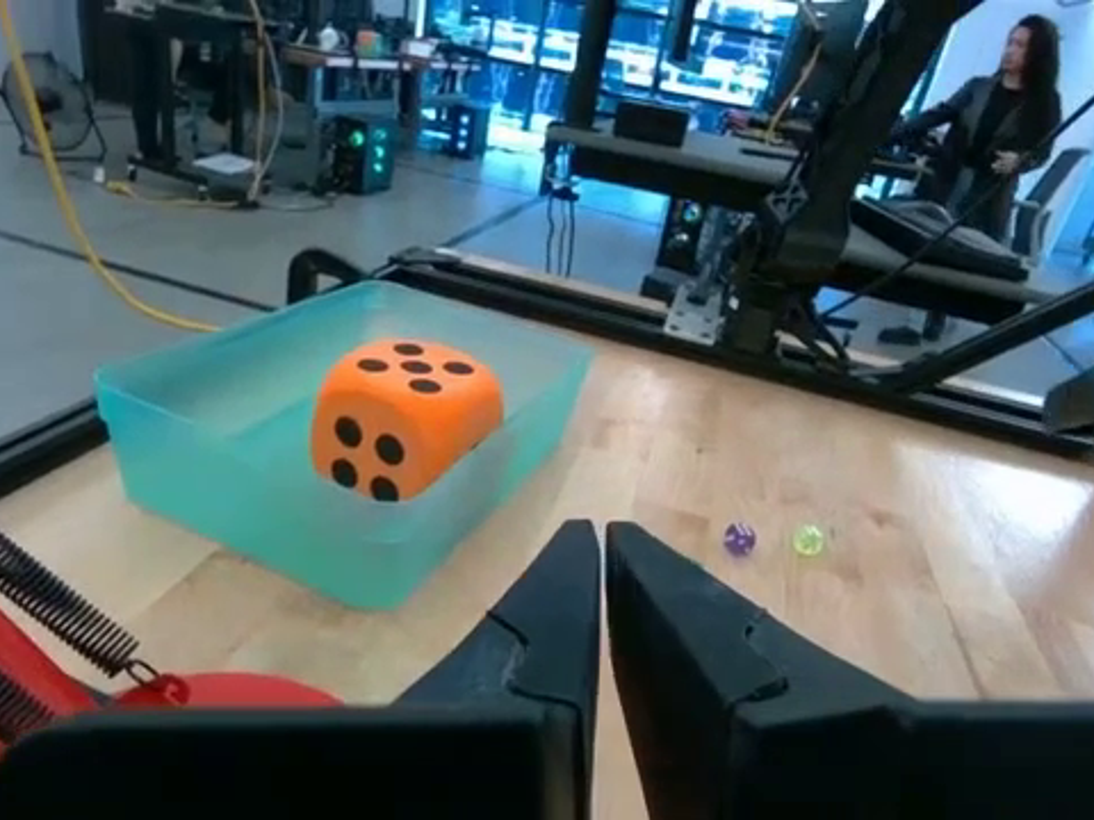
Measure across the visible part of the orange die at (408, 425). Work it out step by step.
Physical size ≈ 8.2 cm
Opposite edges: (346, 354), (448, 471)
Size in the image = √((448 − 346)² + (471 − 354)²) = 155 px
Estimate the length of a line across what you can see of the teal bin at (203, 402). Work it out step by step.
Physical size ≈ 20.6 cm
Opposite edges: (158, 352), (511, 493)
Size in the image = √((511 − 158)² + (493 − 352)²) = 380 px
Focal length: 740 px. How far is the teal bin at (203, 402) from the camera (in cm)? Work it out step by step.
Distance = focal length × physical size / size in the image = 740 × 20.6 / 380 = 40.1 cm
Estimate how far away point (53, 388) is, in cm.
204.8
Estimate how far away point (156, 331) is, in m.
2.473
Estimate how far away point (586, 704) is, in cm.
6.3
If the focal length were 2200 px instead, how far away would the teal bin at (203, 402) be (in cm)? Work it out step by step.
Distance = focal length × physical size / size in the image = 2200 × 20.6 / 380 = 119.3 cm
